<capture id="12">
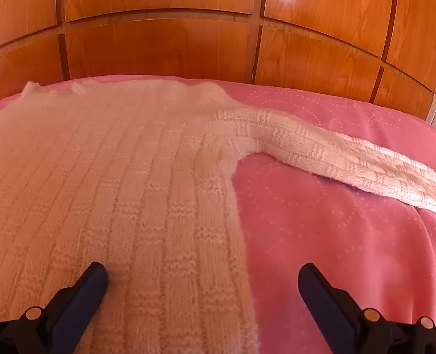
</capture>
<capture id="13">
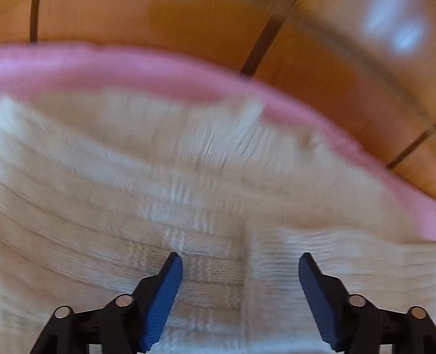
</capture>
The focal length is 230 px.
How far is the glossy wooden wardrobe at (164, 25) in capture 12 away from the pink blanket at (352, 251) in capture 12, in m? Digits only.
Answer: 0.446
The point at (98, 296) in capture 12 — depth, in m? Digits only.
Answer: 0.085
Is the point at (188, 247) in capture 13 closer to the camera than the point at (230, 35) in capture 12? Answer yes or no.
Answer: Yes
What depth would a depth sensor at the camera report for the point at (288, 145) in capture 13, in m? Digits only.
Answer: 0.205
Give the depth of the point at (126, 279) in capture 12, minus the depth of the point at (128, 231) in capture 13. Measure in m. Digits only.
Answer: -0.036
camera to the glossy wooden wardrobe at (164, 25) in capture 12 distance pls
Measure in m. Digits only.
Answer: 0.360
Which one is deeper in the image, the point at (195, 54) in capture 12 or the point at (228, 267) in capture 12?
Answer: point at (195, 54) in capture 12
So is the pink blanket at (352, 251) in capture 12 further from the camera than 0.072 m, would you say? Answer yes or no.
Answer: Yes
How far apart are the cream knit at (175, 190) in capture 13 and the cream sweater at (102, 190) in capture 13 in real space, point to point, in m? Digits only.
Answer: 0.053
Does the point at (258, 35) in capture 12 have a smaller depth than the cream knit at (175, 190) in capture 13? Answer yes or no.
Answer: No
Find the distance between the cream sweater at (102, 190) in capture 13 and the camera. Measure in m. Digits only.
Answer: 0.145
